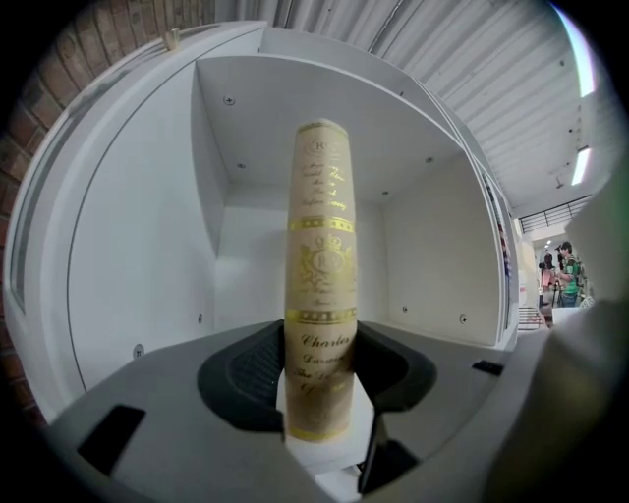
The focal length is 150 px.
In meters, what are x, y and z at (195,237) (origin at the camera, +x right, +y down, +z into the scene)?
(-0.163, -0.019, 0.168)

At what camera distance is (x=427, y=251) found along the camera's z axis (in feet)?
0.805

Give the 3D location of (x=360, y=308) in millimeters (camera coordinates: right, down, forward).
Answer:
(101, 132, 316)

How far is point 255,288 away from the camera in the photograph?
26.2 centimetres

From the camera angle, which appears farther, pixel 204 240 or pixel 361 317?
pixel 361 317

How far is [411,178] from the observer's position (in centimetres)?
25.6

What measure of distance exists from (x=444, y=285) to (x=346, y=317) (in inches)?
9.48

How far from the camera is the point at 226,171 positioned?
242mm

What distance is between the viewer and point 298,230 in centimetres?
8.1

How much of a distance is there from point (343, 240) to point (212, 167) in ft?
0.781

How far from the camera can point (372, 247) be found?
351mm

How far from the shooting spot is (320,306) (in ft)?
0.245

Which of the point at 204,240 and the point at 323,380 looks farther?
the point at 204,240

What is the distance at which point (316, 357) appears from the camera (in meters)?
0.071

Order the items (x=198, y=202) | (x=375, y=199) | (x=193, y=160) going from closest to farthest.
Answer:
(x=193, y=160), (x=198, y=202), (x=375, y=199)

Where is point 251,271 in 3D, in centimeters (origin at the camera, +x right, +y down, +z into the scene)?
(-12.2, 3.9, 26.5)

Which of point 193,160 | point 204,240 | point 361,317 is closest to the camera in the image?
point 193,160

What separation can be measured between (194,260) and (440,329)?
0.404 m

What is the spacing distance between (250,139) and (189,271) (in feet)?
0.679

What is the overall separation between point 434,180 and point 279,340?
1.120 ft

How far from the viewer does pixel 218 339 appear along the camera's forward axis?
0.193ft

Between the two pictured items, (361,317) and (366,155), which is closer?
(366,155)

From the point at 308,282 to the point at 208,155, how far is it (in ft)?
0.758
